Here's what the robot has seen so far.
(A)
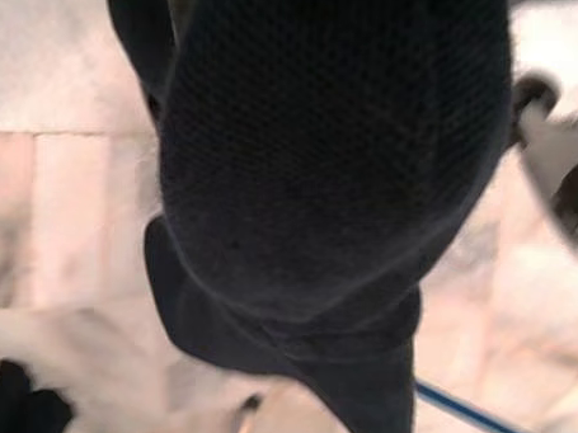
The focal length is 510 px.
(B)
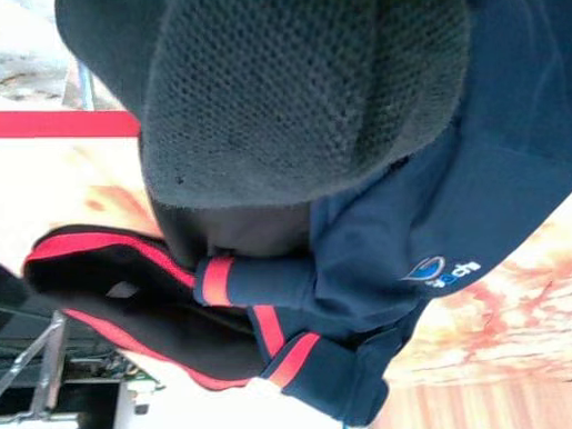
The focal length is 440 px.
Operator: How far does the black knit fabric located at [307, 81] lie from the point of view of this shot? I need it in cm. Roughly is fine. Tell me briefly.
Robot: That's 7 cm.
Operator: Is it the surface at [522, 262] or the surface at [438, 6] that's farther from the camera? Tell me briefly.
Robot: The surface at [522, 262] is the farther one.
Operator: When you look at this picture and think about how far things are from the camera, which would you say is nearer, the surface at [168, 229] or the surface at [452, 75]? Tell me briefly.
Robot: the surface at [452, 75]
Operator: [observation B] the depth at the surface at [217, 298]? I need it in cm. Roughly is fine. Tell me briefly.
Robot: Somewhere near 28 cm.
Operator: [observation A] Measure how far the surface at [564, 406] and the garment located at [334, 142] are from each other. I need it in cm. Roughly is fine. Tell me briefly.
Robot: About 117 cm, straight-line.
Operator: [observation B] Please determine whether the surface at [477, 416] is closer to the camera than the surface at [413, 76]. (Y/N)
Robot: N.
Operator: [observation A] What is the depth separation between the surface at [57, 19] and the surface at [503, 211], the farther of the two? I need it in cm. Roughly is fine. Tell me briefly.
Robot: The surface at [503, 211] is farther by 20 cm.
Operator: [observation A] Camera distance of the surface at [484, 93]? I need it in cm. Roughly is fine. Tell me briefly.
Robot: It's 7 cm away.
